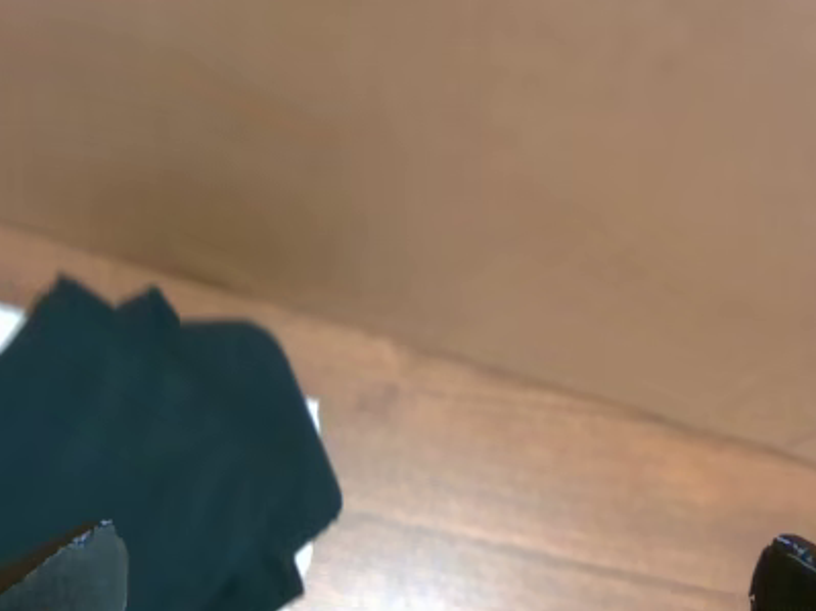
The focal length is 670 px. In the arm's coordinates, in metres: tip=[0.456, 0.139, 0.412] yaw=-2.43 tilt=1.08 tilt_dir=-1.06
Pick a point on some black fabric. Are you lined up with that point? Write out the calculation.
Black fabric: at (129, 421)
Where the gripper would land if it went straight down: below the picture
Offset right in the picture ≈ -0.072 m
Offset up in the picture ≈ 0.115 m
Picture right, in the arm's axes = (cos(yaw), sin(yaw)) = (cos(-2.43), sin(-2.43)) = (-0.757, -0.653)
Picture up, in the arm's axes = (-sin(yaw), cos(yaw)) = (0.653, -0.757)
Move = offset right × picture right + offset up × picture up = -0.072 × (-0.757, -0.653) + 0.115 × (0.653, -0.757) = (0.130, -0.040) m
Goal = tip + move = (0.456, 0.139) + (0.130, -0.040) = (0.586, 0.099) m
Length of the move = √(0.130² + (-0.040)²) = 0.136 m
Lined up (within 0.02 m)? 0.136 ≥ 0.02, so no
